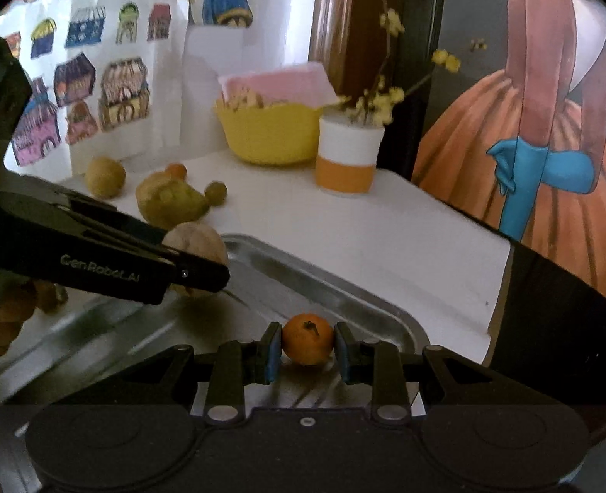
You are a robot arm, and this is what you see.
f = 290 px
The photo places pixel (x=406, y=36) at a depth of 49.3 centimeters.
The depth of pixel (x=125, y=150) is 34.7 centimeters.
Of pixel (x=361, y=221) and pixel (x=469, y=108), the camera is closer to pixel (x=361, y=221).
The camera is separated from pixel (x=207, y=101) by 42.2 centimeters.
For pixel (x=210, y=329) versus pixel (x=465, y=158), the deeper object is pixel (x=465, y=158).
Pixel (x=465, y=158) and pixel (x=210, y=329) sit about 60.1 centimeters from each other.
